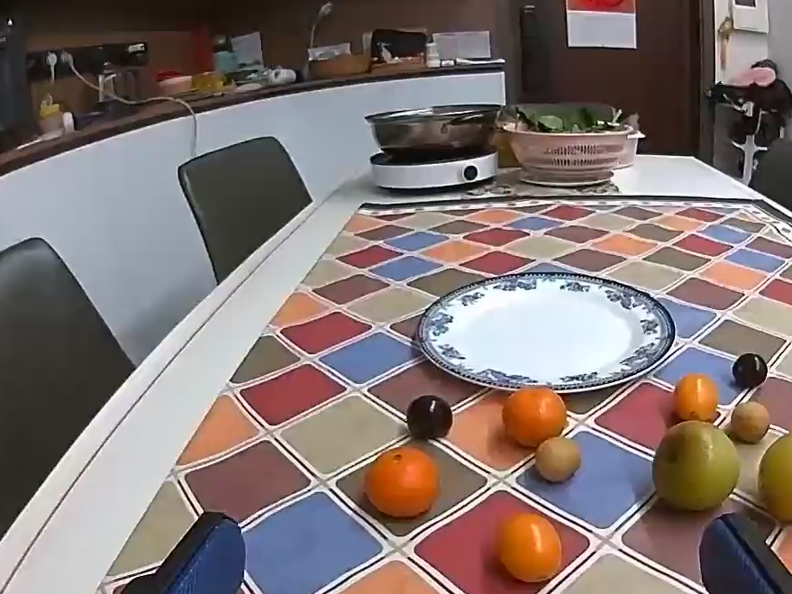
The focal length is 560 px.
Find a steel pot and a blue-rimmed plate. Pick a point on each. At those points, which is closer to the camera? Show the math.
Steel pot: pixel (435, 132), depth: about 92.5 cm
Blue-rimmed plate: pixel (560, 331), depth: about 47.4 cm
Compare the depths: 47.4 < 92.5
Closer to the camera: blue-rimmed plate
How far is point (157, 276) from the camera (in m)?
1.195
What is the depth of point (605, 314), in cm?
49.9
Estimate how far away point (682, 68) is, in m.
2.254
